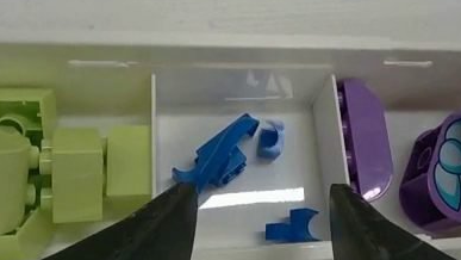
Are the gripper fingertips closer than 0.2 m to the lime-green brick at (130, 147)? Return a boolean.
true

Looking at this frame, how far are the fingertips from the small blue lego at (293, 231) (m)?
0.081

